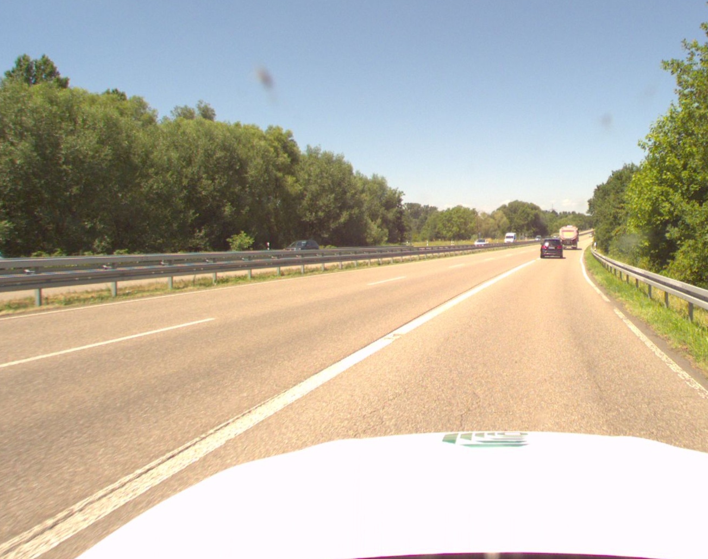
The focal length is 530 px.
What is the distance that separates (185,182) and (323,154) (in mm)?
22658

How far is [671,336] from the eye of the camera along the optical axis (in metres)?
7.12

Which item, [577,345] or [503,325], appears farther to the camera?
[503,325]

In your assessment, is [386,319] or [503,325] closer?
[503,325]

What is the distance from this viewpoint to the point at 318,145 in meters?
67.8

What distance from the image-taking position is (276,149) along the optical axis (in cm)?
6279

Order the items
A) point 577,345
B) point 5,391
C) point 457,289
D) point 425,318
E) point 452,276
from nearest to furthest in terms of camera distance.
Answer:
point 5,391 < point 577,345 < point 425,318 < point 457,289 < point 452,276

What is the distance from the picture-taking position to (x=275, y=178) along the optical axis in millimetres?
63259

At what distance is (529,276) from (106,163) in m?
28.1

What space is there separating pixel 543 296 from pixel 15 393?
35.2 ft

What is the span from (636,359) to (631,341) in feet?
3.77

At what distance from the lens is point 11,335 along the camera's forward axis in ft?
30.9

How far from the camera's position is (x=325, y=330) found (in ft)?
29.6

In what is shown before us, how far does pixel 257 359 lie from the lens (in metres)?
7.00

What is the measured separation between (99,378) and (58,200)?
108 feet

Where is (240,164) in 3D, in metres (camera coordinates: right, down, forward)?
(-9.52, -10.26, 50.00)

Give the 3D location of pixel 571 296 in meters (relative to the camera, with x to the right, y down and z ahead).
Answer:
(5.74, 0.49, 13.08)

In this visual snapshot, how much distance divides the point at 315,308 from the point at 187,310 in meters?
2.52

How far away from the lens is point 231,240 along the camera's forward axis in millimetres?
47890

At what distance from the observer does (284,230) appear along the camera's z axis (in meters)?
65.4

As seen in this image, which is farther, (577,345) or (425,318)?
(425,318)

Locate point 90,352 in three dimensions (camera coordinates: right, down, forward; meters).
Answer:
(-3.20, 0.88, 7.84)

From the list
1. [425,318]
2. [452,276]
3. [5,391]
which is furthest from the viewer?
[452,276]
